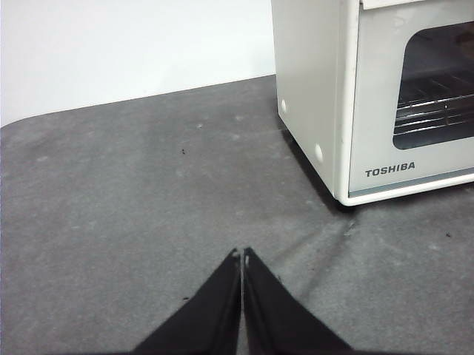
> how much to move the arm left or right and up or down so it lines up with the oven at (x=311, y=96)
59 mm to the right, then 34 mm up
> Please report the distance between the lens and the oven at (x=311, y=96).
about 297 mm
